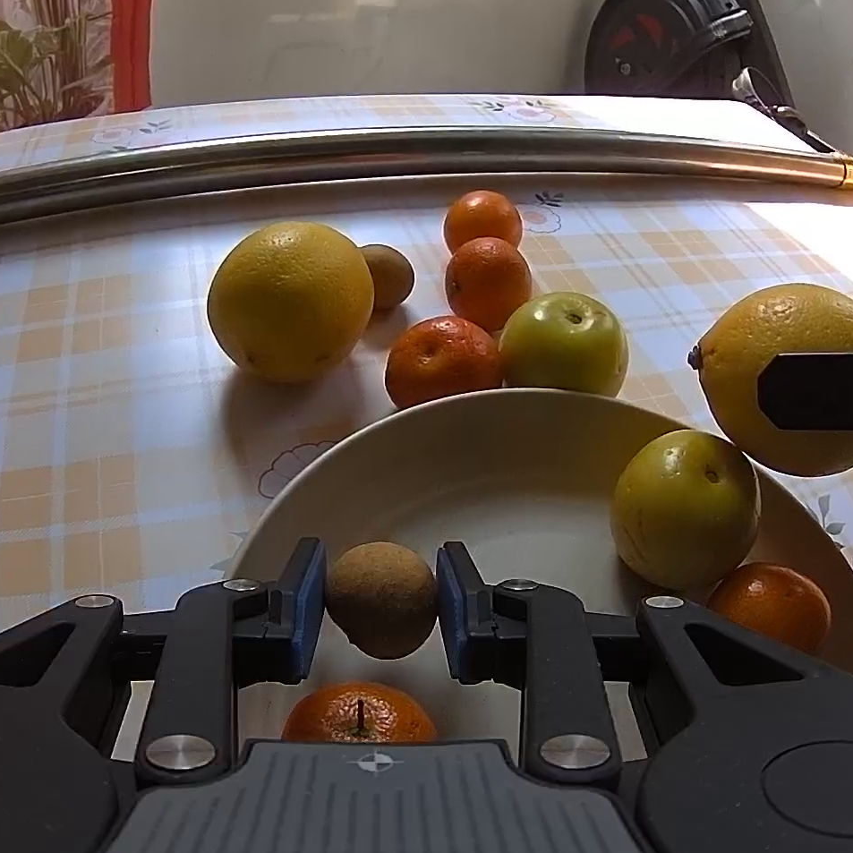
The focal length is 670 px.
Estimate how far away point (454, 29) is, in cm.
136.1
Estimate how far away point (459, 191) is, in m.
0.36
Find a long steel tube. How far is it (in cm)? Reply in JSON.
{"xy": [297, 157], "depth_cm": 33.2}
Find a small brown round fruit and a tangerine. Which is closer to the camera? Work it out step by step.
Small brown round fruit: pixel (381, 597), depth ≈ 13.6 cm
Tangerine: pixel (441, 354), depth ≈ 21.8 cm
Comparison: 13.6 < 21.8
Closer to the camera: small brown round fruit
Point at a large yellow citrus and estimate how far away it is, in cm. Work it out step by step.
Position in the image: (292, 294)
Edge pixels: (246, 370), (335, 230)
Apparent size = √((335 − 246)² + (370 − 230)²) = 166 px
Real size ≈ 5.7 cm
Distance = focal length × real size ÷ apparent size = 670 × 5.7 ÷ 166 = 23.0 cm
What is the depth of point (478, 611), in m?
0.11
